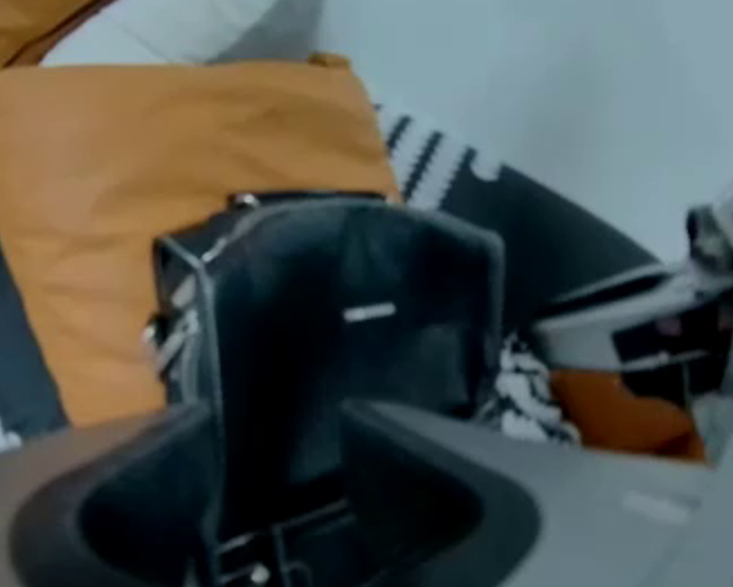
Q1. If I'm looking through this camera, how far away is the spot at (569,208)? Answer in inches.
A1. 22 in

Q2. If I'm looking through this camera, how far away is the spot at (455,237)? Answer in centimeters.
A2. 24 cm

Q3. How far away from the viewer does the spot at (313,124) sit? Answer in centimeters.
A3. 32 cm

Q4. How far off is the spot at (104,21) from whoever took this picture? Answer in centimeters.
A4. 22 cm

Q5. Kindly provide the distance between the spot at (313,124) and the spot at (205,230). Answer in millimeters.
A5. 229 mm

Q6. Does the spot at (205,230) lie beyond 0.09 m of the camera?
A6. Yes

